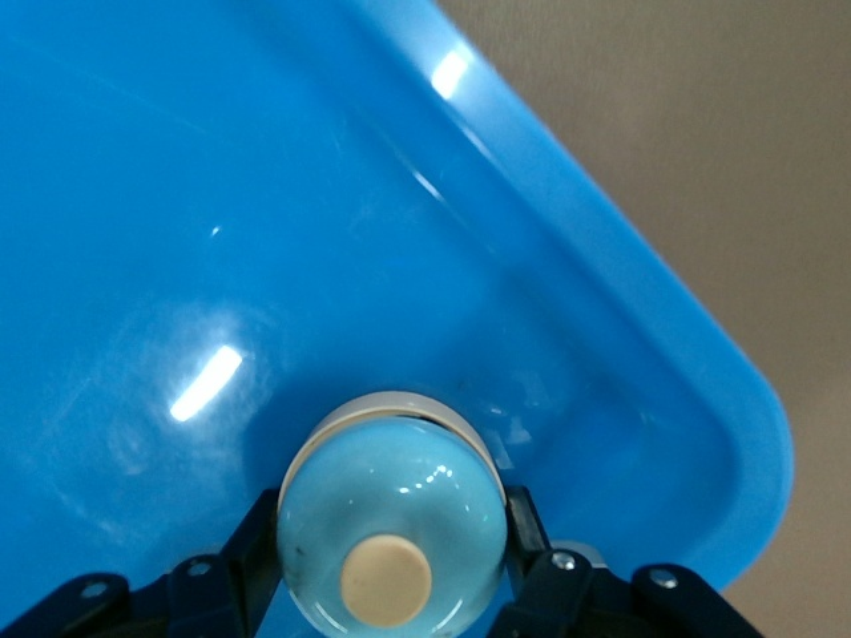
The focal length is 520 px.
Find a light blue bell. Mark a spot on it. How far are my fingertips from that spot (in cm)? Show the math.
Where the fingertips would meet: pixel (394, 508), depth: about 16.4 cm
Light blue bell: pixel (391, 520), depth: about 12.0 cm
Forward = object depth - fingertip depth = 12.0 - 16.4 = -4.4 cm
Right of the fingertips: about 0.2 cm
Down from the fingertips: about -1.3 cm
Total distance = sqrt(forward^2 + right^2 + down^2) = sqrt((-4.4)^2 + 0.2^2 + (-1.3)^2) = 4.6 cm
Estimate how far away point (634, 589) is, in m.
0.11
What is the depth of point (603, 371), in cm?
15.0
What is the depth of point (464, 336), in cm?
14.8
